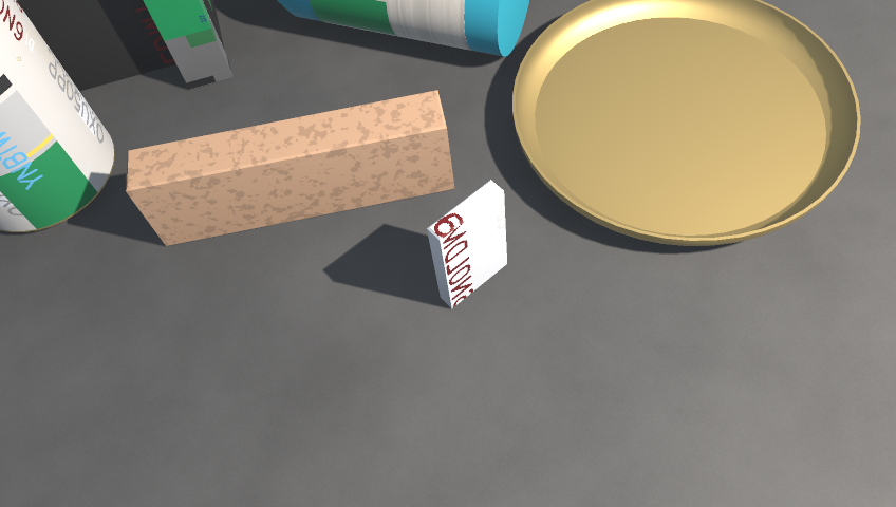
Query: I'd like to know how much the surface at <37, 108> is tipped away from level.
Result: Around 90°
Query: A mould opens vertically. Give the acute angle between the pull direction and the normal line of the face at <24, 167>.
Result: Around 90°
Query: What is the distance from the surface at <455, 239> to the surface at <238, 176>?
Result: Around 3.7 inches
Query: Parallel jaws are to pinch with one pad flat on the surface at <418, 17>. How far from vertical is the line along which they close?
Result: Around 86°
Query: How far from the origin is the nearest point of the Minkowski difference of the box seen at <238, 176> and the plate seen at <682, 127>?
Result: Around 1.2 inches
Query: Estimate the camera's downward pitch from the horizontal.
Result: Around 58°
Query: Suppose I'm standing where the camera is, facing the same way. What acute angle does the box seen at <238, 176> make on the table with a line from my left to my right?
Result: Around 10°
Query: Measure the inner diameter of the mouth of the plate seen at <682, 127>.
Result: Around 5.5 inches
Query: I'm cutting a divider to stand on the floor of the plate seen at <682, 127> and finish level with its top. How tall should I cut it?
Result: Around 0.5 inches
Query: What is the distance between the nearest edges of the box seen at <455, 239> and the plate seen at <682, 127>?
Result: Around 1.2 inches
